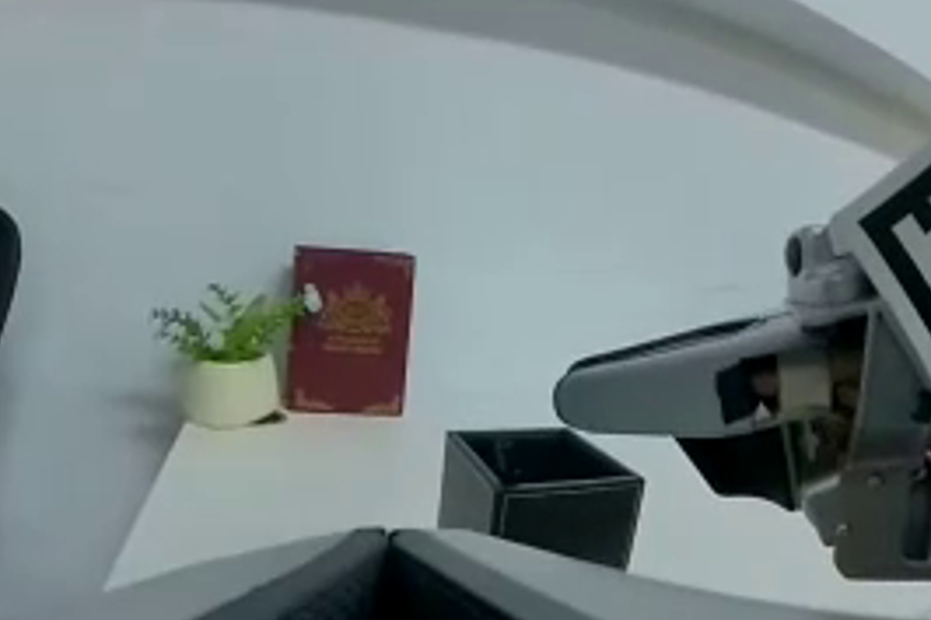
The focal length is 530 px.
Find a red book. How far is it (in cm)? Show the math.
Position in the image: (355, 341)
Opposite edges: (295, 328), (406, 335)
Apparent size = sqrt((406 - 295)^2 + (335 - 328)^2) = 111 px
Real size ≈ 14.7 cm
Depth = focal length * real size / apparent size = 530 * 14.7 / 111 = 70.2 cm
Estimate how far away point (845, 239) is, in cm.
14.6
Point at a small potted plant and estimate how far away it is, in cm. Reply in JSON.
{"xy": [229, 338], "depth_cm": 63.0}
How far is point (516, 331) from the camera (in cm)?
80.2
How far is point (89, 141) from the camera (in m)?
0.658
